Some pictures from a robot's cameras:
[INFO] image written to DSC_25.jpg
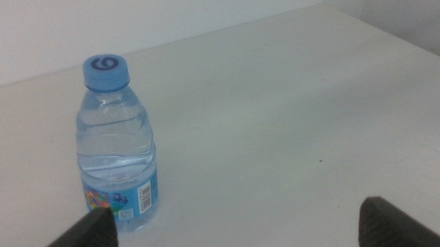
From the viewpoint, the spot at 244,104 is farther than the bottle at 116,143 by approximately 24.1 cm.
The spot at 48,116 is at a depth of 54.0 cm.
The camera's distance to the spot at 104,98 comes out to 31.5 cm.
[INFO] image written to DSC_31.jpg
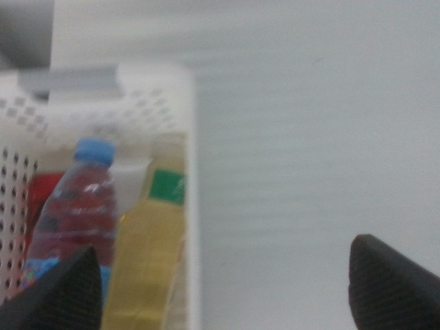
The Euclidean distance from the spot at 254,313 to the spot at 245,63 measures 26.3 cm.
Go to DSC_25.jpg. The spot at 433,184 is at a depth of 45.7 cm.
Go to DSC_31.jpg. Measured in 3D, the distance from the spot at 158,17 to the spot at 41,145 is 20.5 cm.
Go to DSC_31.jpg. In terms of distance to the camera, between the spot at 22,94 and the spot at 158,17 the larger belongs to the spot at 158,17.
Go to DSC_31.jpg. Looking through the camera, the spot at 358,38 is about 45.4 cm away.
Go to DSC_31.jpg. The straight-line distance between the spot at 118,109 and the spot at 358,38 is 27.5 cm.
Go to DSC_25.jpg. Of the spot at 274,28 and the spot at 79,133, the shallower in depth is the spot at 79,133.
